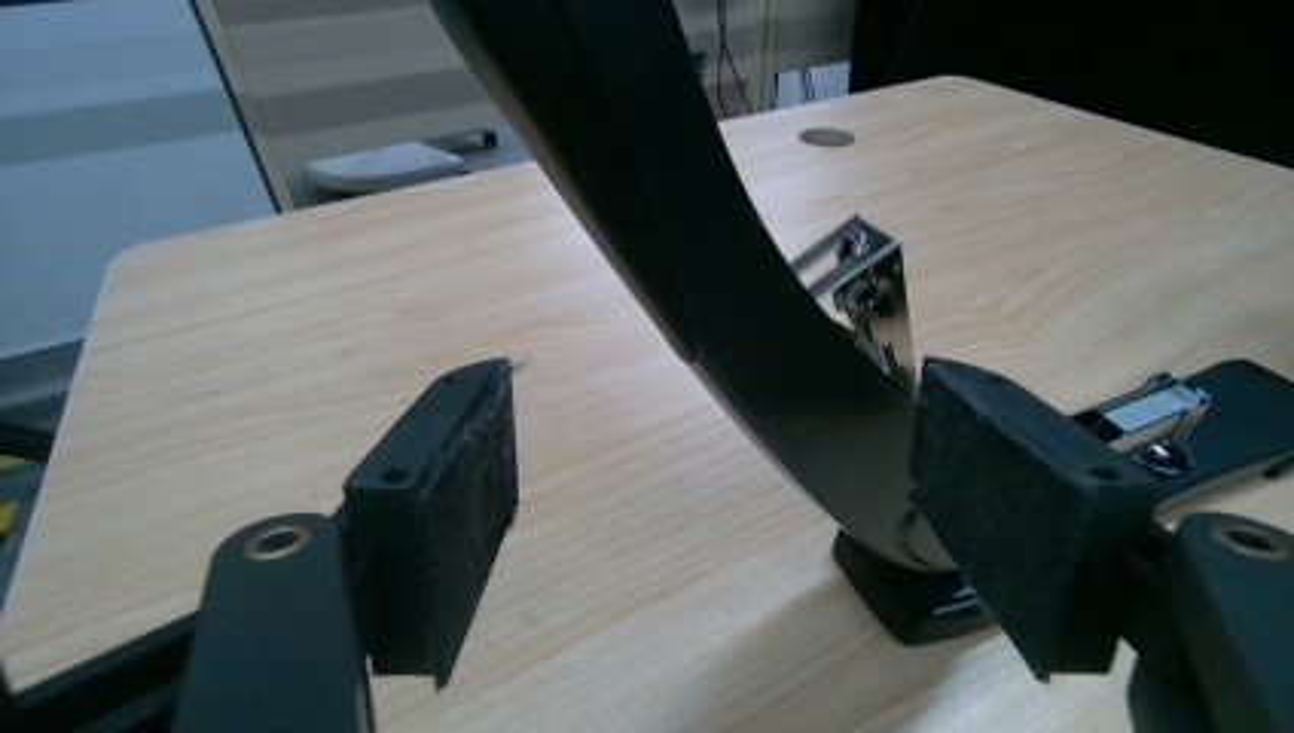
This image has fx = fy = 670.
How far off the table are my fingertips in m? 0.132
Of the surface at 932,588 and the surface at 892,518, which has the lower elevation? surface at 932,588
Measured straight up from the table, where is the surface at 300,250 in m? 0.000
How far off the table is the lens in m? 0.209
